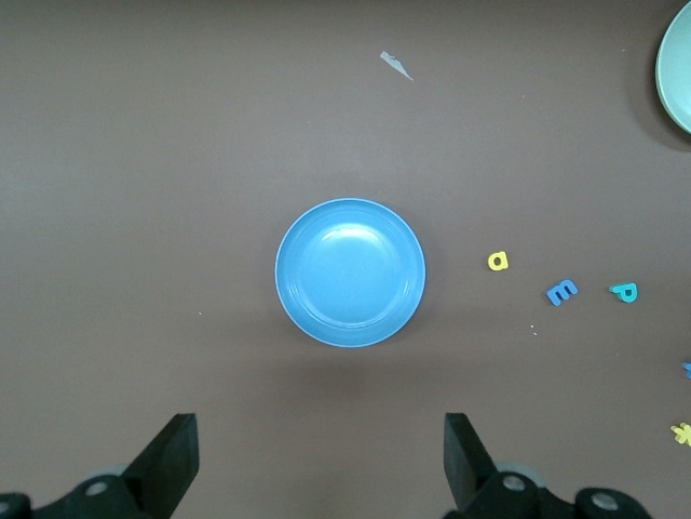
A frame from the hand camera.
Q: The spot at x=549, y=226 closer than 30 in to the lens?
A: Yes.
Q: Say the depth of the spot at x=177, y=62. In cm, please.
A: The camera sees the spot at x=177, y=62 at a depth of 55.8 cm.
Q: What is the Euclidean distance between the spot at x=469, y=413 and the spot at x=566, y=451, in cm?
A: The distance of the spot at x=469, y=413 from the spot at x=566, y=451 is about 14.9 cm.
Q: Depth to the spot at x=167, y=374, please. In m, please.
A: From where the picture was taken, the spot at x=167, y=374 is about 0.597 m away.
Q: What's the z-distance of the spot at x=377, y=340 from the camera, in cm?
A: From the lens, the spot at x=377, y=340 is about 55.8 cm away.
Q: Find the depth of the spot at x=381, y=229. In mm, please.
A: Along the camera's viewing axis, the spot at x=381, y=229 is 560 mm out.
